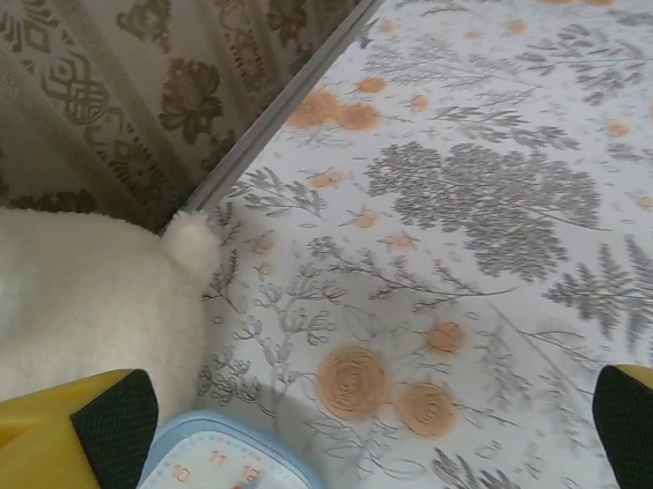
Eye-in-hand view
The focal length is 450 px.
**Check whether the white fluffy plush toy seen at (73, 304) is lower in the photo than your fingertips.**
no

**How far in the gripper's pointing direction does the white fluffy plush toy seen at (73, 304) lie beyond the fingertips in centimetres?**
~7.3 cm

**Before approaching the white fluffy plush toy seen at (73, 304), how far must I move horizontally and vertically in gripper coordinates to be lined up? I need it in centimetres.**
11.6 cm left; 3.2 cm down

